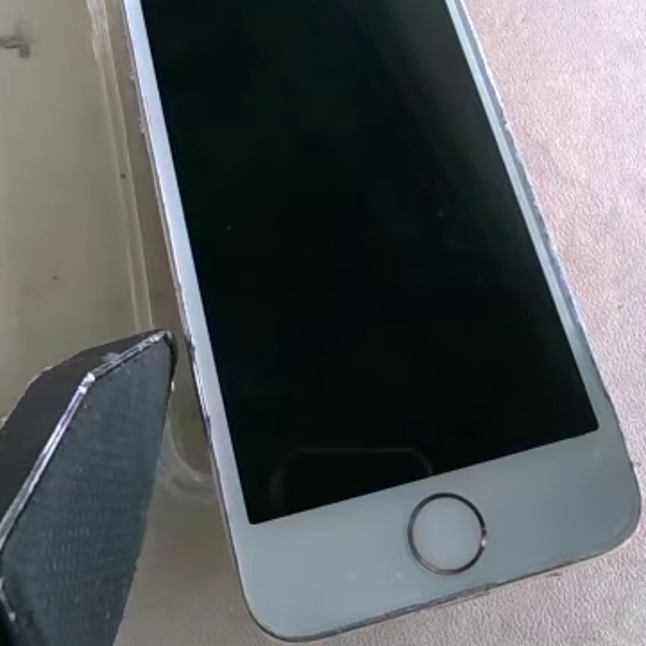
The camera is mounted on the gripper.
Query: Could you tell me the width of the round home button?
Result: 1.0 cm
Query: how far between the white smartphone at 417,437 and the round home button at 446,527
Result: 1.3 cm
